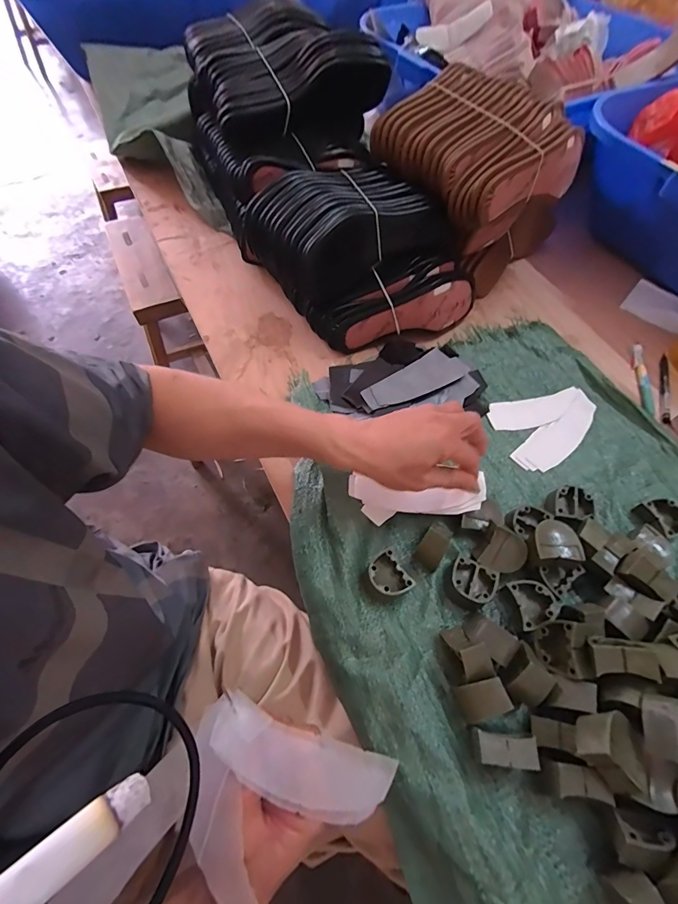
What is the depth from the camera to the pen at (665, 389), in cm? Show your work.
Edge pixels: (663, 354), (665, 424)
Real size across the line of sight ≈ 9.8 cm
Size in pixels = √((665 − 663)² + (424 − 354)²) = 70 px
Focal length ≈ 390 px
Depth = focal length × real size / size in pixels = 390 × 9.8 / 70 = 54.6 cm
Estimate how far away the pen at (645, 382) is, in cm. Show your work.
Edge pixels: (635, 344), (652, 419)
Real size across the line of sight ≈ 10.9 cm
Size in pixels = √((652 − 635)² + (419 − 344)²) = 77 px
Depth = focal length × real size / size in pixels = 390 × 10.9 / 77 = 55.2 cm
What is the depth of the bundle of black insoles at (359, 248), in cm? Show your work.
Edge pixels: (253, 253), (457, 253)
Real size across the line of sight ≈ 28.5 cm
Size in pixels = 457 − 253 = 204 px
Depth = focal length × real size / size in pixels = 390 × 28.5 / 204 = 54.5 cm
